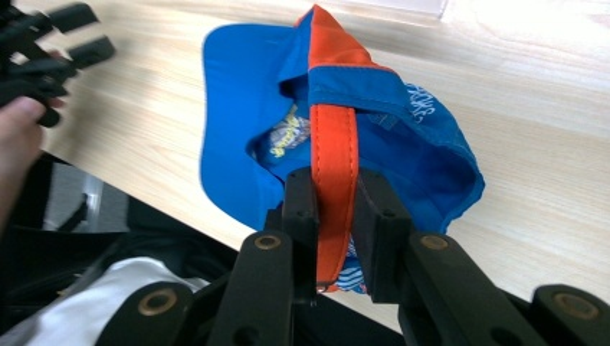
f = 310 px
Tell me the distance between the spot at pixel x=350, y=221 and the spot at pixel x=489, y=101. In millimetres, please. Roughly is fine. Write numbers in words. one hundred seventy-one millimetres
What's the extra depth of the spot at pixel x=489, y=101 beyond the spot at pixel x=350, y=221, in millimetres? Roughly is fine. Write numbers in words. one hundred eight millimetres
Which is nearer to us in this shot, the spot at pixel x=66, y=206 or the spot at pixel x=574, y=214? the spot at pixel x=574, y=214
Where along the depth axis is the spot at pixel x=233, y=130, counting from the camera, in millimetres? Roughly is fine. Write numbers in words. two hundred eighty-two millimetres
